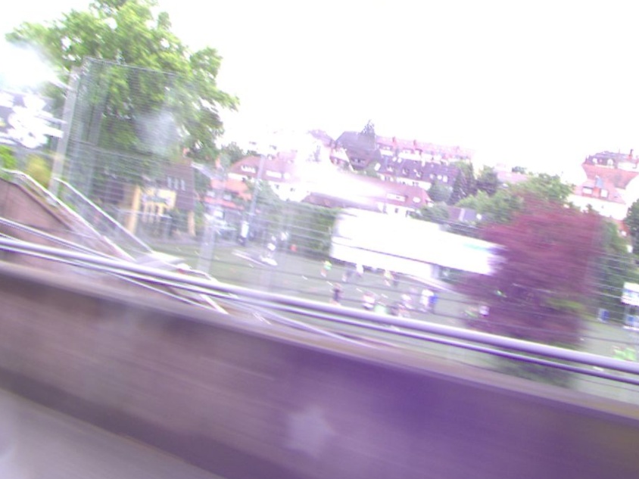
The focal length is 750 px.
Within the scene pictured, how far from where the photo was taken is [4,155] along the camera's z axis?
29282 millimetres

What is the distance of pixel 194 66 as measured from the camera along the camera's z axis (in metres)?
66.1

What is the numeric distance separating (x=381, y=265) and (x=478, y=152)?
187 inches

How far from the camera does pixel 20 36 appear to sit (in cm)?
5797

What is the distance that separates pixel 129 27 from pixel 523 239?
138 ft

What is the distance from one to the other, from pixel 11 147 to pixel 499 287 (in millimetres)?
18844

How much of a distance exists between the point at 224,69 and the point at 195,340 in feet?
153

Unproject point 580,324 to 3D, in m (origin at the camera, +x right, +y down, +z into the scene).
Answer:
(8.16, 2.56, 22.47)

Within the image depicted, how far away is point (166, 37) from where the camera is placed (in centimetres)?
5870

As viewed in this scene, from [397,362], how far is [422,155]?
21.4ft

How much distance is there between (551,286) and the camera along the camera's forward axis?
19654 millimetres

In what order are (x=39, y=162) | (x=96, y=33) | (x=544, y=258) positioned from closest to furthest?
(x=544, y=258) < (x=39, y=162) < (x=96, y=33)

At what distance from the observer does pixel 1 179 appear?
95.2ft

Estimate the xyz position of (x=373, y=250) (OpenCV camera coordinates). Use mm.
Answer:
(1856, 337, 24528)

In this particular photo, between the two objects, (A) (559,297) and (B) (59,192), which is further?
(B) (59,192)

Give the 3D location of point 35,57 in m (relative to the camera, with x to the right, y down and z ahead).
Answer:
(-21.04, -13.27, 59.80)

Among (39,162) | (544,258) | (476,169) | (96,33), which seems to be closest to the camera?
(544,258)

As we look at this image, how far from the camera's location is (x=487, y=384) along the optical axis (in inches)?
873

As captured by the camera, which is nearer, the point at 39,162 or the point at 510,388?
the point at 510,388

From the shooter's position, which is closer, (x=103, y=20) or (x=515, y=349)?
(x=515, y=349)

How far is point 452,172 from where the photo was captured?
77.9 ft

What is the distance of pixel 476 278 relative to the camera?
21.4m

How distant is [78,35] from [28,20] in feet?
24.5
